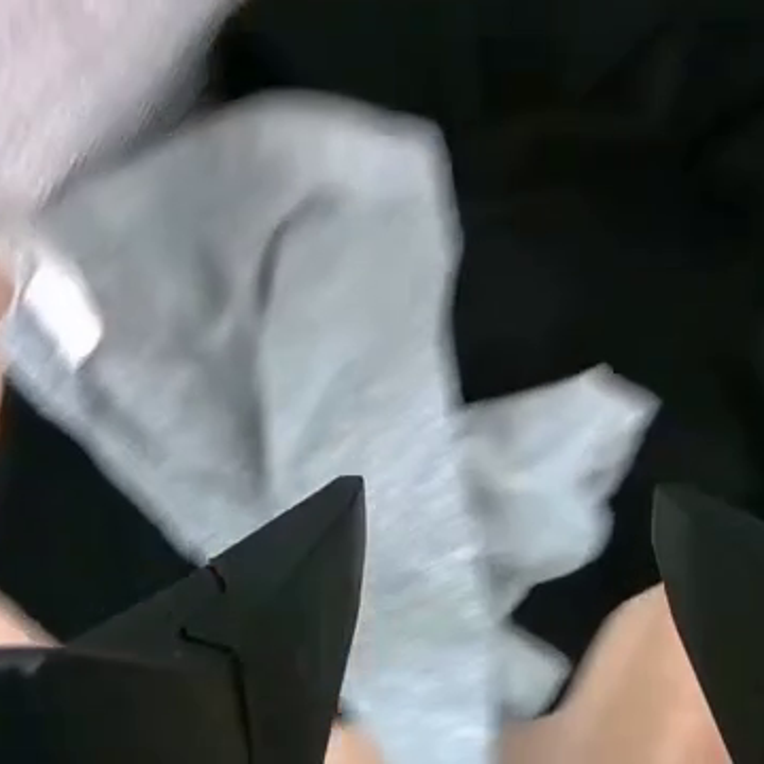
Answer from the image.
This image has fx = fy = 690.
Operator: Figure out the distance from the fingertips to the cloth at (219,336).
a. 4.2 inches
b. 0.9 inches
c. 2.5 inches
d. 1.5 inches
Robot: a.
